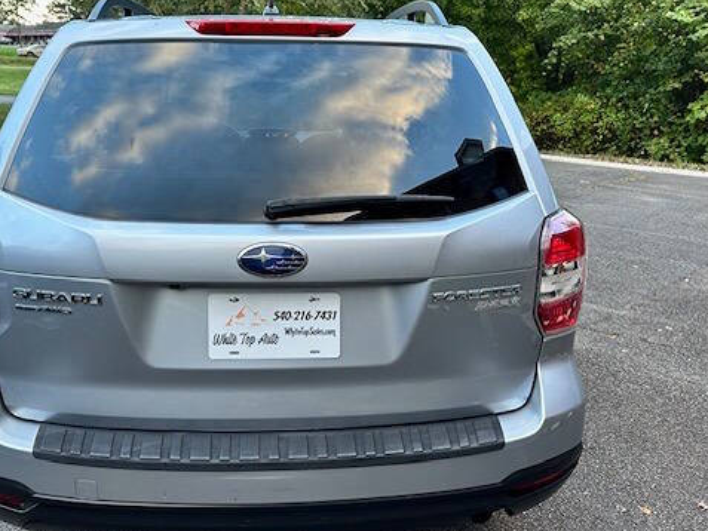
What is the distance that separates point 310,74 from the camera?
7.00 feet

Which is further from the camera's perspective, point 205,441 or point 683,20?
point 683,20

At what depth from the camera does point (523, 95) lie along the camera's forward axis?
18583 mm

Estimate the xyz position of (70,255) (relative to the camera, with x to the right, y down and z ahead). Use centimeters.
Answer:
(-71, -2, 181)

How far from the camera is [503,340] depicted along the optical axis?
6.78ft

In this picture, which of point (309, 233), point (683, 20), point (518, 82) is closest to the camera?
point (309, 233)

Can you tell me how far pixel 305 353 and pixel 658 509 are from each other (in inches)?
73.5

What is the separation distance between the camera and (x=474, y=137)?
7.15ft

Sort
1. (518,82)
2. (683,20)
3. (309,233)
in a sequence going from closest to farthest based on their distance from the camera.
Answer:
(309,233) < (683,20) < (518,82)

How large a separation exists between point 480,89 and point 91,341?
134 cm

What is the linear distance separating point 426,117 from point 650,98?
46.4 ft

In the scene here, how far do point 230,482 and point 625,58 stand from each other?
50.0 ft

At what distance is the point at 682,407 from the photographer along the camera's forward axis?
13.0 ft

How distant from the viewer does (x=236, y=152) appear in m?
1.99

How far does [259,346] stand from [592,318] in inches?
155

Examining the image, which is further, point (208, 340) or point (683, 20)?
point (683, 20)

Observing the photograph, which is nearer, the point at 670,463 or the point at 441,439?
the point at 441,439

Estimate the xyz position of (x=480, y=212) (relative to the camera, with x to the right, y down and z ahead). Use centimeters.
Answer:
(34, -14, 205)

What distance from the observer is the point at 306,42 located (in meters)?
2.17

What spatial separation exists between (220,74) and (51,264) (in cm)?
72

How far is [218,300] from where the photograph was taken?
1.87 m

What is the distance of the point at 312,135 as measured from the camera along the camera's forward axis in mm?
2049

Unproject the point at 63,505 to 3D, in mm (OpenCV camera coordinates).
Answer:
(-757, 625, 1869)
